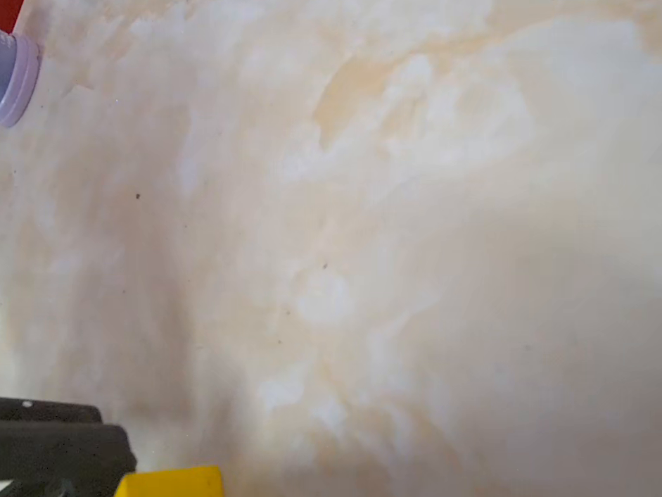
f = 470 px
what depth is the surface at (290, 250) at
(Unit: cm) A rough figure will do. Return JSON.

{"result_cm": 11}

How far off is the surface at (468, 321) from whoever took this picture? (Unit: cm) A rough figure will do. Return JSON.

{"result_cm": 9}

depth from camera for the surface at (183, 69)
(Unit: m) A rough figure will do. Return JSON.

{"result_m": 0.16}

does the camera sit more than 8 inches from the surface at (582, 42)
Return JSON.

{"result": false}

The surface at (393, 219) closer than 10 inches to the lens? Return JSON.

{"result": true}

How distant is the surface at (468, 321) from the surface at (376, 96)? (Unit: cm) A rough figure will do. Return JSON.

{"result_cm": 5}

